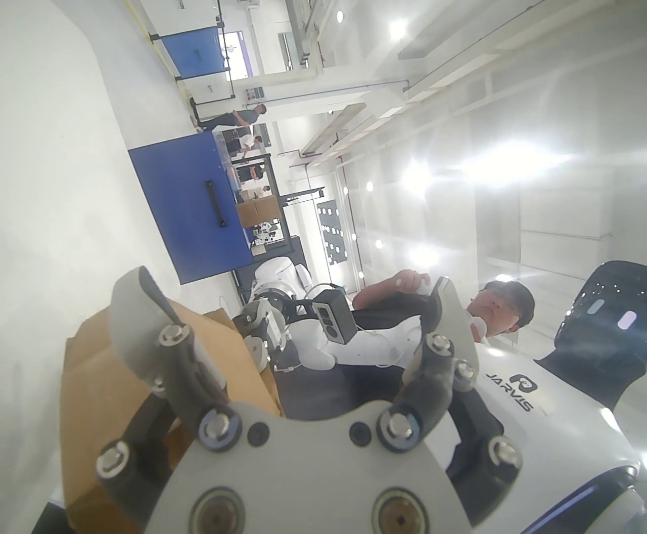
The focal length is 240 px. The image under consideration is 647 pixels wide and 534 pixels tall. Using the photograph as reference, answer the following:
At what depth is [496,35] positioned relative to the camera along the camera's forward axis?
358.5cm

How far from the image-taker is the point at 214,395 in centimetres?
7.0

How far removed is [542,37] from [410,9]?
2.306 meters

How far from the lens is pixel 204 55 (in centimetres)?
402.0

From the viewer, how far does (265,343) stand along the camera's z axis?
29.1 cm

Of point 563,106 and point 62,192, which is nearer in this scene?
point 62,192

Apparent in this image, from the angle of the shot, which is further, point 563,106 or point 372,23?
point 372,23

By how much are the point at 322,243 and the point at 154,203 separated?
24.371 ft

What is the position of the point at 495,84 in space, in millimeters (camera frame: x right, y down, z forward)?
(3439, -3465, 4288)

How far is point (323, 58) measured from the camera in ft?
19.782

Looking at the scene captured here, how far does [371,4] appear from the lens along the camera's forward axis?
450.7 centimetres

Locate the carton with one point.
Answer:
[97,384]

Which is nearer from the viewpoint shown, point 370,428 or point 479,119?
point 370,428

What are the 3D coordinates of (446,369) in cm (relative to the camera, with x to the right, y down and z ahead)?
(4.3, 3.3, 7.6)

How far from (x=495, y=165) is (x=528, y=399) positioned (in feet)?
19.227

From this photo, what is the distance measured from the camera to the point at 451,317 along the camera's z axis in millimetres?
94

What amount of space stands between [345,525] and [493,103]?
6.421 metres

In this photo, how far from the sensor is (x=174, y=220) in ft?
2.282
